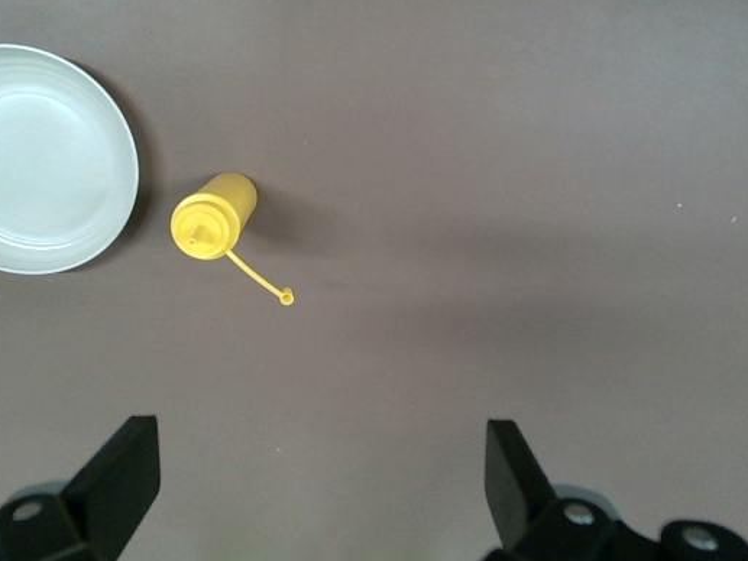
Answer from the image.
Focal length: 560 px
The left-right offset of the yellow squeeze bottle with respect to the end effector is 0.093m left.
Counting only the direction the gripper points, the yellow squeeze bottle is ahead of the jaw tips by 0.221m.
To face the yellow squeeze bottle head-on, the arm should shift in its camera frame up.
